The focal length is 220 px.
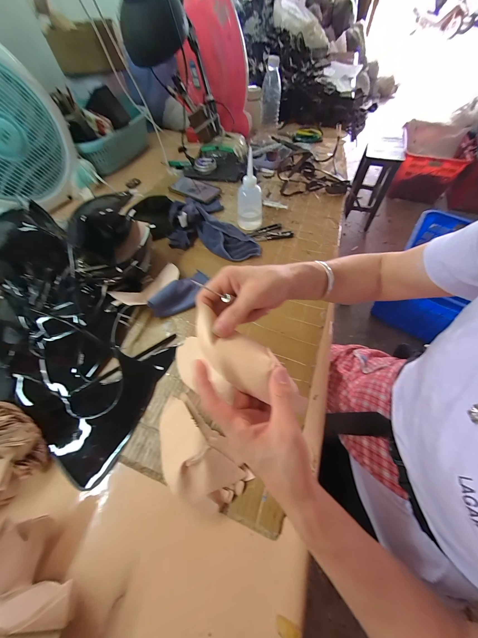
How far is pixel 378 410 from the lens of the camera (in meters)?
0.327

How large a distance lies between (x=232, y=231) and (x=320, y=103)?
0.875 meters

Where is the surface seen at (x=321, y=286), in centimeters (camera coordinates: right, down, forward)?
(11.3, -4.5, 30.2)

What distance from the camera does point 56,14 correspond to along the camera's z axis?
613mm

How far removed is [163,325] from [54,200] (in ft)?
1.970

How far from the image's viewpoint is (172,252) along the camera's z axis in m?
0.556

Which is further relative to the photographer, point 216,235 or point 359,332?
point 359,332

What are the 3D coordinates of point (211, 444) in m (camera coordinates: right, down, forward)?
(-0.037, 0.170, 0.296)

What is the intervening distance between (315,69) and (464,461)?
1.945m

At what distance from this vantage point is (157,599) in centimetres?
28.1

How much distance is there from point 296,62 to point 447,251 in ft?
5.335

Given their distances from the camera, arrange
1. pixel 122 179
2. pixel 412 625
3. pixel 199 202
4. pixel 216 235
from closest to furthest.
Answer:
pixel 412 625, pixel 216 235, pixel 199 202, pixel 122 179

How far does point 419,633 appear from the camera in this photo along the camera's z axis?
0.176 m

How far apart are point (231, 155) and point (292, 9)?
5.615ft

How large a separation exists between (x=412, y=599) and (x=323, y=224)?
64.0 cm

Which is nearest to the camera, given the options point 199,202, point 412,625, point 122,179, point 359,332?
point 412,625

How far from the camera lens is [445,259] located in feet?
0.849

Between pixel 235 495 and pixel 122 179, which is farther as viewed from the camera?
pixel 122 179

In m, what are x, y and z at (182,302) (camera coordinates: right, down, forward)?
(-0.118, -0.034, 0.460)

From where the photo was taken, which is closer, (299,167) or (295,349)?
(295,349)

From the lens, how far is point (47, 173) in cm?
61.3

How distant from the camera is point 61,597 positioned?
0.718 feet

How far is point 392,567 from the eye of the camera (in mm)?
205
